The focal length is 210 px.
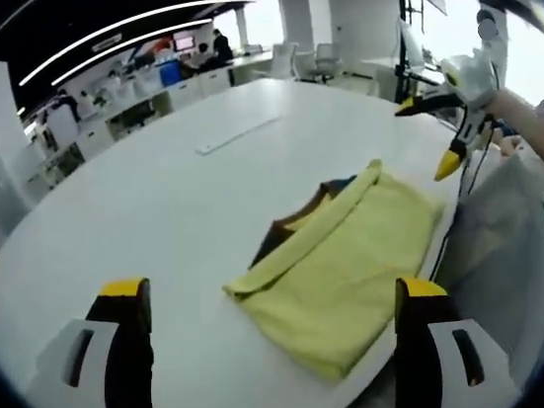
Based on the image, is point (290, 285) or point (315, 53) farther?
point (315, 53)

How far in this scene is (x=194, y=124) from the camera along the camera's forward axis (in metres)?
0.719

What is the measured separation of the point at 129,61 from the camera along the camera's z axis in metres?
4.108

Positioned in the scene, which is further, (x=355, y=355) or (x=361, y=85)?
(x=361, y=85)

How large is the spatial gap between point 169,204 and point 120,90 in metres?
2.113

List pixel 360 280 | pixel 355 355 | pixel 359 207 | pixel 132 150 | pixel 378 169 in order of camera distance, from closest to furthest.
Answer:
pixel 355 355
pixel 360 280
pixel 359 207
pixel 378 169
pixel 132 150

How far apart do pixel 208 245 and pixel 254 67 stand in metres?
3.111

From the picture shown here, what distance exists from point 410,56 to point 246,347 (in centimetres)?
108.5

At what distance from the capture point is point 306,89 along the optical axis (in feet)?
2.912

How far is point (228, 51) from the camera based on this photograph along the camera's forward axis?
3616mm

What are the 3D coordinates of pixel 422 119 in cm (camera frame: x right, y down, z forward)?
(55.6, -30.3, 57.8)

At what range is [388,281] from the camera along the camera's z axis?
0.229 meters

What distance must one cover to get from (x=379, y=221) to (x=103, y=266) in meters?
0.511

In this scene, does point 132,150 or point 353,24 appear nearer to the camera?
point 132,150

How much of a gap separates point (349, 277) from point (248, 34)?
6758 mm

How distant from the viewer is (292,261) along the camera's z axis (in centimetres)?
27.4

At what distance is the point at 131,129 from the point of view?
2.483 m

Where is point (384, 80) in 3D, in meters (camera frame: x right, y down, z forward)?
(1.247, -1.334, 1.760)

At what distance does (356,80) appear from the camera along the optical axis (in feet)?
12.861

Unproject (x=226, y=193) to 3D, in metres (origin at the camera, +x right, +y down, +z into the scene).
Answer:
(-0.090, -0.021, 0.407)

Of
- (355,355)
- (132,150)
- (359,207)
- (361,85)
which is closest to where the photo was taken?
(355,355)

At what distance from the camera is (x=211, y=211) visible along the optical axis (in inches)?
14.79

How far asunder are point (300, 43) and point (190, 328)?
4800 mm
